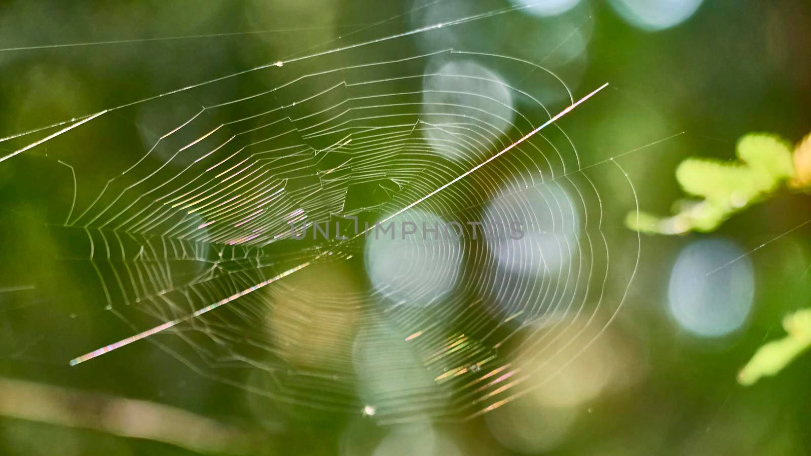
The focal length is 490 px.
### How far from the camera would you say the yellow-green leaf cluster at (722, 187) is?
Roughly 6.6 in from the viewpoint.

### How far away from the viewer does the spot at (31, 111) sit?
It's 7.8 in away.

### What distance separates the spot at (324, 6) from the camera?
8.5 in from the camera.

### What's the distance to the spot at (161, 384) from the camera position?
Maybe 9.1 in.

